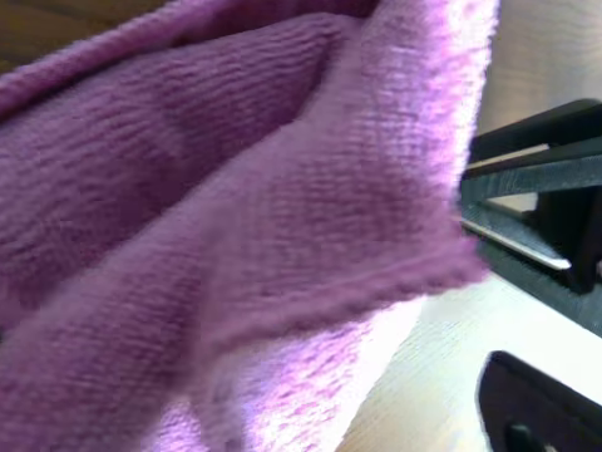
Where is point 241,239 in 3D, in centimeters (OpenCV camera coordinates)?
(-1.2, 0.3, 8.0)

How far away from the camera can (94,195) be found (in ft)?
0.272

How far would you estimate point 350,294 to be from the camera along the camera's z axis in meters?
0.080

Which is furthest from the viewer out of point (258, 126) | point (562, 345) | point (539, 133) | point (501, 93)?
point (562, 345)

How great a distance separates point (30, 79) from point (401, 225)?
77 mm

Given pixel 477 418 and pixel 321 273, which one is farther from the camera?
pixel 477 418

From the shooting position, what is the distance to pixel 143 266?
77 millimetres

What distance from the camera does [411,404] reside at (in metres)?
0.241

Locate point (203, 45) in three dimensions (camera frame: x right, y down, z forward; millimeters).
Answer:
(-23, -42, 94)

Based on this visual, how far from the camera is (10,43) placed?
0.072 metres

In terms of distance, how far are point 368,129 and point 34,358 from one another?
2.97 inches

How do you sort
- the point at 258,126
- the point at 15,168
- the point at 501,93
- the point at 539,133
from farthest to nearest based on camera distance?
the point at 501,93, the point at 539,133, the point at 258,126, the point at 15,168

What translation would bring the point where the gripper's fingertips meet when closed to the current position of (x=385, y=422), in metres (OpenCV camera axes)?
(0.050, 0.072, 0.125)

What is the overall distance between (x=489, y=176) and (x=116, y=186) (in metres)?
0.114

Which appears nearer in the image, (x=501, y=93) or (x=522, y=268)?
(x=522, y=268)

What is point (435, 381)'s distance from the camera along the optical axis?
0.263m

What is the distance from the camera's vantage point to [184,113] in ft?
0.300

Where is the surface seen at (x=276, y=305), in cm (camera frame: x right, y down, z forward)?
(-0.5, 1.5, 7.8)

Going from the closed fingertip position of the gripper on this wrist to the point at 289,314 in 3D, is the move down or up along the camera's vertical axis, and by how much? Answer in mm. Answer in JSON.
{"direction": "up", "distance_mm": 17}

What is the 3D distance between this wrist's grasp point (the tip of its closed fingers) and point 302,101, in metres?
0.067

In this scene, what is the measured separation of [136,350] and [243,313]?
0.021 metres

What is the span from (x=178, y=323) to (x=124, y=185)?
1.29 inches

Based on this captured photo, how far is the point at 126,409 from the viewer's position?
73 millimetres

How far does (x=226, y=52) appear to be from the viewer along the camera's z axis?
0.095 meters

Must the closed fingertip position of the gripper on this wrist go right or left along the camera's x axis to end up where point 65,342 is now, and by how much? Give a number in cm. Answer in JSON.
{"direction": "left", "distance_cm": 3.7}

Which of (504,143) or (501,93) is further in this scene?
(501,93)
